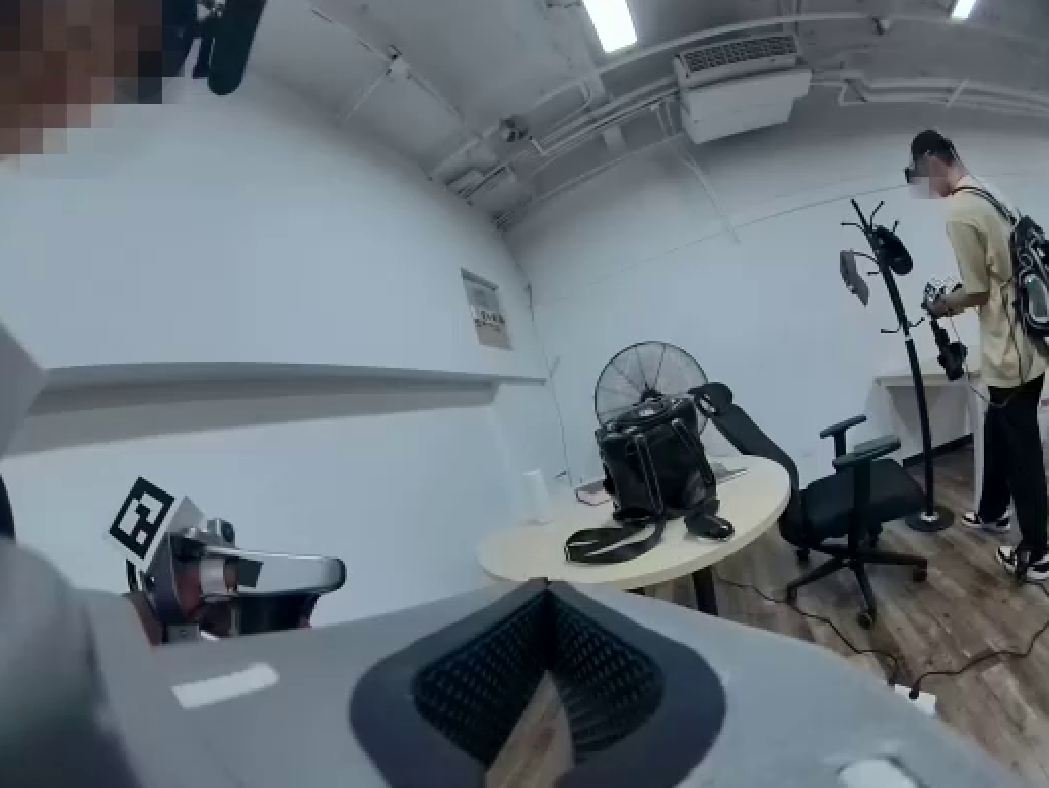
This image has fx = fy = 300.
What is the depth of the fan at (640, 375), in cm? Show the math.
Physical span: about 69.2 cm
Opposite edges: (594, 394), (691, 356)
Span in pixels = sqrt((691 - 594)^2 + (394 - 356)^2) = 104 px
Depth = focal length * physical span / span in pixels = 300 * 69.2 / 104 = 199.6 cm
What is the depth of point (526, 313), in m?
2.541
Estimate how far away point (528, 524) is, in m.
1.004
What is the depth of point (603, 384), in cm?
209.7
